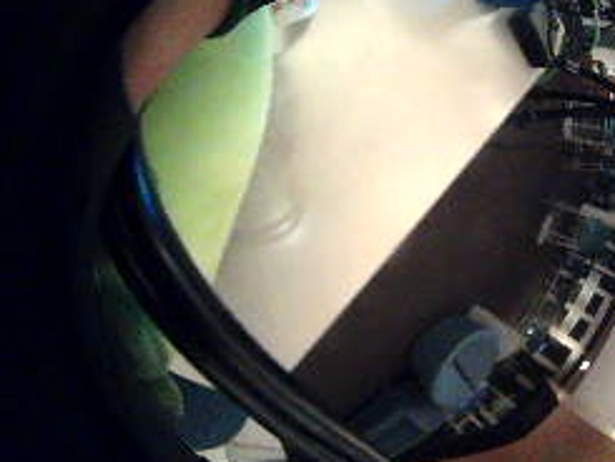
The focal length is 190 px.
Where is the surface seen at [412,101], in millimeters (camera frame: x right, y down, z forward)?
(57, -77, 84)

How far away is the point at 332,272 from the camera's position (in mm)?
123

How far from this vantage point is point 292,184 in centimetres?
9.9

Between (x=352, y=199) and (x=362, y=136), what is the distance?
0.036m

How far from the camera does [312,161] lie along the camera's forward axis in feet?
0.312

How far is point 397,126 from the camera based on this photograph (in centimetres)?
9.1

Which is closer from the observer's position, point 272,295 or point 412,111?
point 412,111

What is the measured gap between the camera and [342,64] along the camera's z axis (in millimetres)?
75

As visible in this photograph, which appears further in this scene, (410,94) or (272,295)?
(272,295)

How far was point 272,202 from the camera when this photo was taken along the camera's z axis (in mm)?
101

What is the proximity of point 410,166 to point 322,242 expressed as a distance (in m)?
0.072

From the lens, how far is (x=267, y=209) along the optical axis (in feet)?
0.337

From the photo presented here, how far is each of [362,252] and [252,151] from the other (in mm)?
87

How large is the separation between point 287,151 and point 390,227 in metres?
0.078

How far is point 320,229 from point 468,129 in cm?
13.2

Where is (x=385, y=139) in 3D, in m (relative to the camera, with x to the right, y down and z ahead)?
(0.041, -0.052, 0.094)

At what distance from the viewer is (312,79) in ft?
0.258

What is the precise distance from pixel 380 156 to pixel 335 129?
0.031 metres

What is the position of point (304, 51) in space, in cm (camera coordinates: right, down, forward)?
(-0.9, -8.9, 7.2)

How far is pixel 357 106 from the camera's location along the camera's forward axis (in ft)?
0.278

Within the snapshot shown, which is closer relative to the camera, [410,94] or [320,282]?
[410,94]
